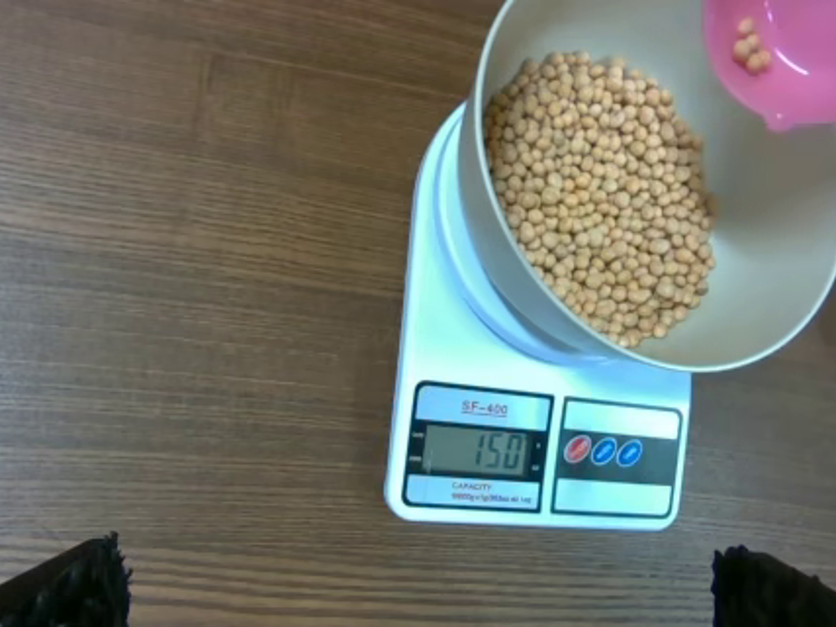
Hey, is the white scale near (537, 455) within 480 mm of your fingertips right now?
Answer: Yes
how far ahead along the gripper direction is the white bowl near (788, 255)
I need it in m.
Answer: Roughly 0.193 m ahead of the tips.
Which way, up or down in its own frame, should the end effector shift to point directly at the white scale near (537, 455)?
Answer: You'd move down.
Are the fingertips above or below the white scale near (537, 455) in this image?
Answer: In the image, the fingertips are below the white scale near (537, 455).
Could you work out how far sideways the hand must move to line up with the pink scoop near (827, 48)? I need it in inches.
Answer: It comes to 4.9 in right.
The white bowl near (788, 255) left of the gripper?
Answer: No
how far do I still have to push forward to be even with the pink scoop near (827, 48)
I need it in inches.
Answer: Roughly 6.0 in ahead of the tips.
